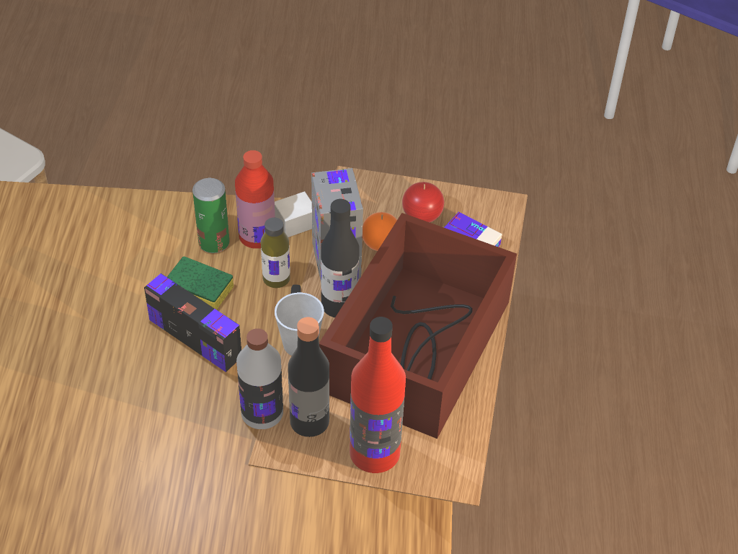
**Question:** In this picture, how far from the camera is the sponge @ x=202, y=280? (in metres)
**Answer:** Around 2.10 m

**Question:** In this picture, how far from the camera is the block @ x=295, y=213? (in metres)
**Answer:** Around 2.18 m

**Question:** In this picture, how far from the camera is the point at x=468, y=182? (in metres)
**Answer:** Around 3.49 m

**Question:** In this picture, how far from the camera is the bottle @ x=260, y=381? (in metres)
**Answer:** Around 1.85 m

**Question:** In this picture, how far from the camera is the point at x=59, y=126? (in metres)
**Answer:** Around 3.59 m

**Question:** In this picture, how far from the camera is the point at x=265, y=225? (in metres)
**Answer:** Around 2.04 m

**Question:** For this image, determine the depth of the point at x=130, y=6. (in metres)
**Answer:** Around 3.96 m

